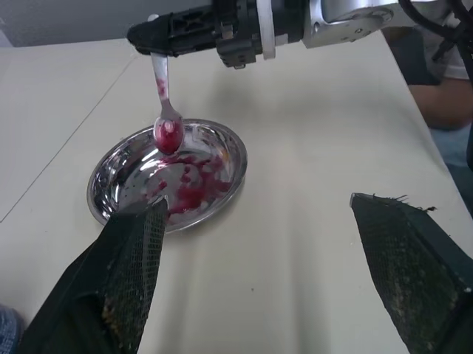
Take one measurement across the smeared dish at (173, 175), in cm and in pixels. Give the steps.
Real span ≈ 13.8 cm
Edges: (86, 193), (246, 162)
Apparent span = √((246 − 86)² + (193 − 162)²) = 163 px
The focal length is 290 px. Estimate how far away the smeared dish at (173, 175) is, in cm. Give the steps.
Depth = focal length × real span / apparent span = 290 × 13.8 / 163 = 24.6 cm
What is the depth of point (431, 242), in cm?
6.5
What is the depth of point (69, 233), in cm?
24.8
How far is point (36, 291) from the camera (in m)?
0.212
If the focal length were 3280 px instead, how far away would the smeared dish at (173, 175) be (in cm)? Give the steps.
Depth = focal length × real span / apparent span = 3280 × 13.8 / 163 = 277.7 cm
